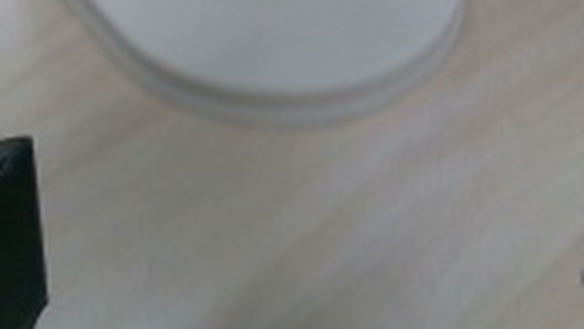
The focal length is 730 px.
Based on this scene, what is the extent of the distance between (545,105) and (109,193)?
10.9cm

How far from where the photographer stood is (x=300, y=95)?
0.18 metres

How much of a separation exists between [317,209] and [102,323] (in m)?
0.05

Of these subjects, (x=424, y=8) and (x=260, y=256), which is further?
(x=424, y=8)

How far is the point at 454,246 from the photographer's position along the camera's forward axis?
16.0 cm

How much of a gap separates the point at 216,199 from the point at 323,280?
3.0 cm

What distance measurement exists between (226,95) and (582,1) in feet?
0.35

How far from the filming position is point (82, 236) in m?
0.16

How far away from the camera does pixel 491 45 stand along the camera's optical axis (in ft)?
0.65

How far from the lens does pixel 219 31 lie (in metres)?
0.19

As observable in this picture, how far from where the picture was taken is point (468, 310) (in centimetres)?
15.1

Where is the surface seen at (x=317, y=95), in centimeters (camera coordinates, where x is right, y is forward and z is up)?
(0.6, 17.9, 1.7)

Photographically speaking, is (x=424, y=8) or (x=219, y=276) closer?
(x=219, y=276)

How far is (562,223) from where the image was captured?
0.542 feet

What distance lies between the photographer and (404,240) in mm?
160

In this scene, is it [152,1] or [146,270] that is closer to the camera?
[146,270]

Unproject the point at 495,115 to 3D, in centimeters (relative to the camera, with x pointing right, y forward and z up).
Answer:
(5.0, 18.2, 1.2)

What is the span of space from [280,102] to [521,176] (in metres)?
0.06

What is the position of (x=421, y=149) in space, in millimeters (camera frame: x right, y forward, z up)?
(30, 175, 4)

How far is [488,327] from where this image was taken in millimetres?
150

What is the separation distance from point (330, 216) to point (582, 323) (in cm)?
5.5
